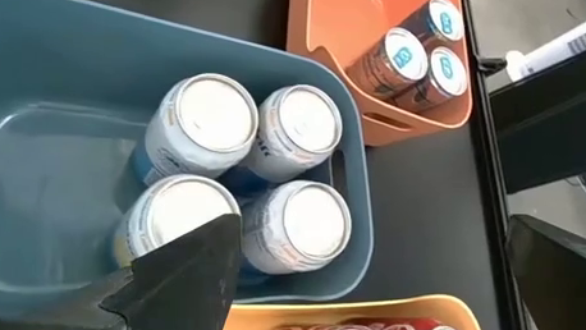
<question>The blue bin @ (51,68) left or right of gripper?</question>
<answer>left</answer>
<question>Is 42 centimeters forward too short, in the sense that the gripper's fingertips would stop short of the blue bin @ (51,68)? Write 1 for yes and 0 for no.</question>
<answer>0</answer>
